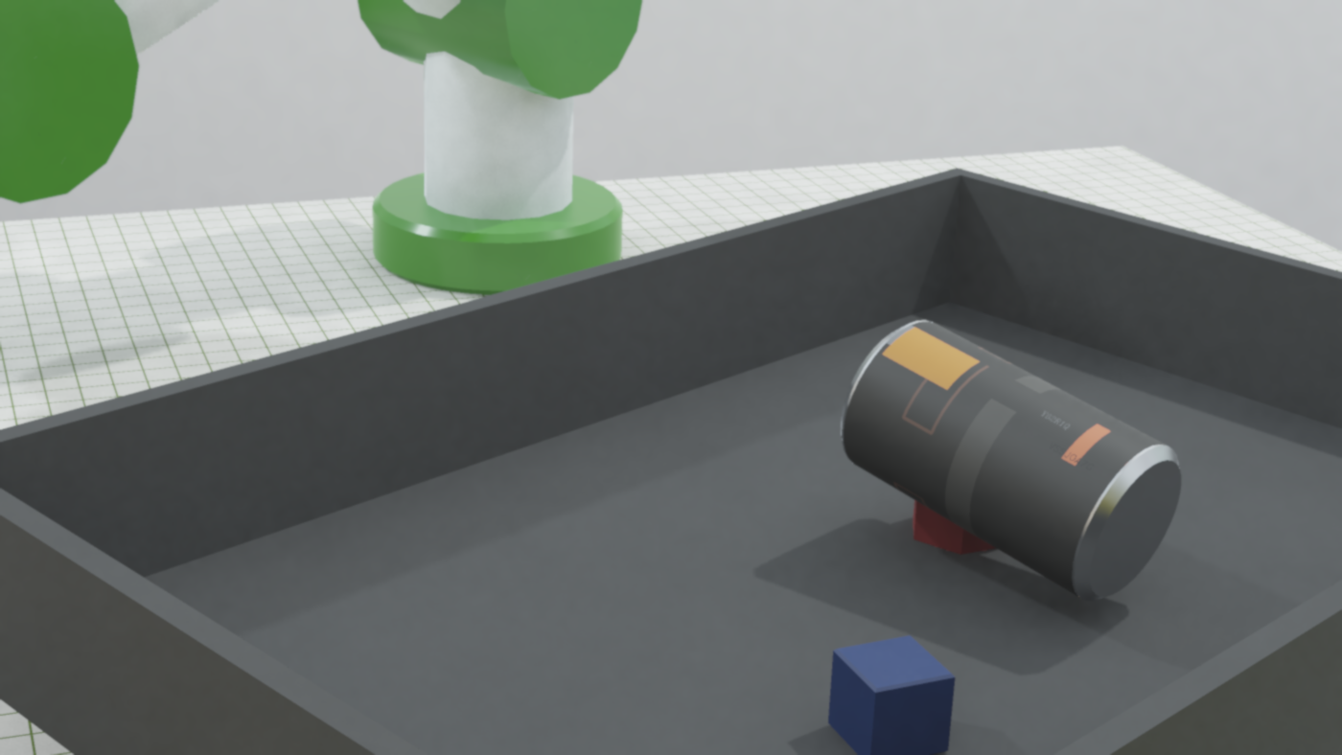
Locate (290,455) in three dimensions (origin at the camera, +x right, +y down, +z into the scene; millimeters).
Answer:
(-153, 32, 852)

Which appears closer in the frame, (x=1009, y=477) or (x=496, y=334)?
(x=1009, y=477)

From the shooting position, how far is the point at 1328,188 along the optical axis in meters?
3.96

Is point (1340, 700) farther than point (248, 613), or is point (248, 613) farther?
point (248, 613)

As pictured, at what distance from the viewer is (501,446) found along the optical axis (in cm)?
93.7

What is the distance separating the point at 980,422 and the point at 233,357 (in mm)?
415

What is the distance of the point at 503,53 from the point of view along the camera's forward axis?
1095mm

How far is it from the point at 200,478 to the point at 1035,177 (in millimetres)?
744

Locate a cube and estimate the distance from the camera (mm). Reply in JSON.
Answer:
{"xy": [890, 698], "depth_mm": 698}

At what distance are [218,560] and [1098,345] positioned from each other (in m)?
0.48

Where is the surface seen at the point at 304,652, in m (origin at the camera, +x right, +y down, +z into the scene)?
(-0.133, 0.100, 0.766)

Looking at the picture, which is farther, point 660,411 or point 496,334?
point 660,411

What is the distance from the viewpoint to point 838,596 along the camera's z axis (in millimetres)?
822

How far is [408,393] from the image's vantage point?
888 mm

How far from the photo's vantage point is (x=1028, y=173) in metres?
1.42

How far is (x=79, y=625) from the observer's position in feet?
2.22

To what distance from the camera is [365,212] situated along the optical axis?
1282mm

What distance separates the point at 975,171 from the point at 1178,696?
83.9 centimetres
